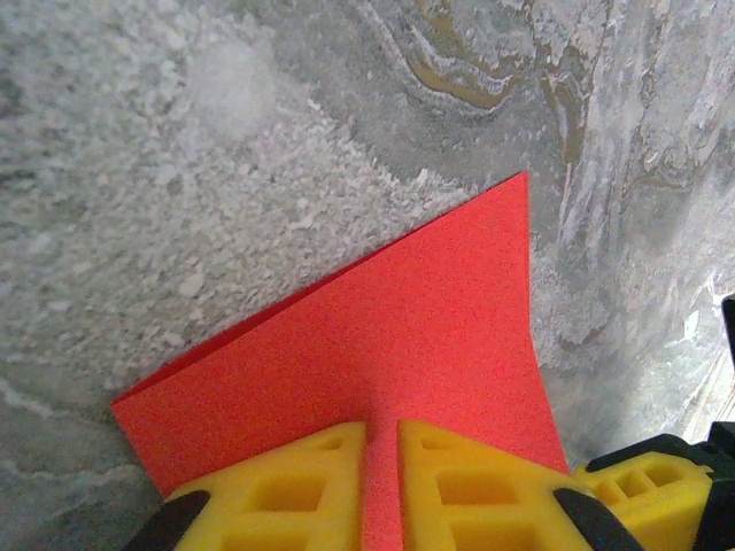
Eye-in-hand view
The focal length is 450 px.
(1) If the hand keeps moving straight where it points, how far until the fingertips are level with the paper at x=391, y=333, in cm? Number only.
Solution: 0.8
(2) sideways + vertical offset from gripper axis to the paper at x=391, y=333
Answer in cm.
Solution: right by 0.2; up by 2.2
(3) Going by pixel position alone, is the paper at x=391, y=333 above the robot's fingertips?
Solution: yes
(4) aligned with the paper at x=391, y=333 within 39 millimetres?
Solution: yes
